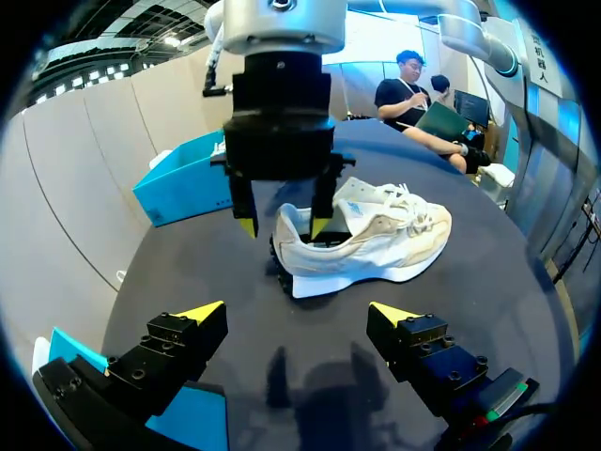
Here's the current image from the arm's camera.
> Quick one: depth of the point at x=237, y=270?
32.3 centimeters
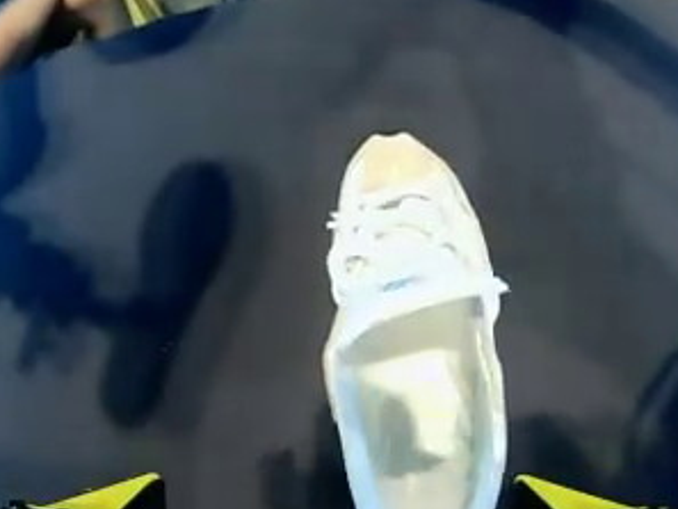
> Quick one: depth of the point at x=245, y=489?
31.9 centimeters
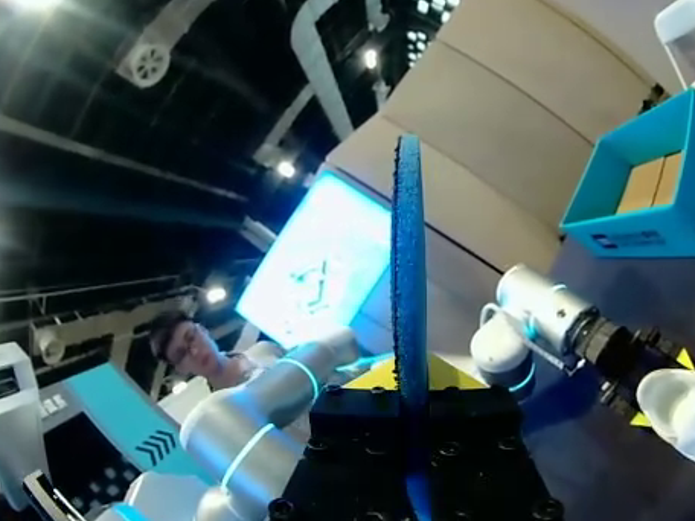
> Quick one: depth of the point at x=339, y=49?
492.7 centimeters
